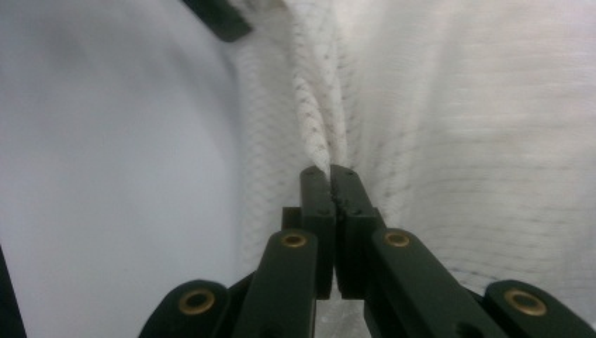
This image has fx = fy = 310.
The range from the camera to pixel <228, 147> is 21.9 cm.
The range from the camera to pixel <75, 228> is 18.9 cm.
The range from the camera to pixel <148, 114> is 22.1 cm.
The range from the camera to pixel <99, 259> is 18.4 cm.
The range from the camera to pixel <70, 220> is 19.0 cm.
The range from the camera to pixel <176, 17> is 25.5 cm.
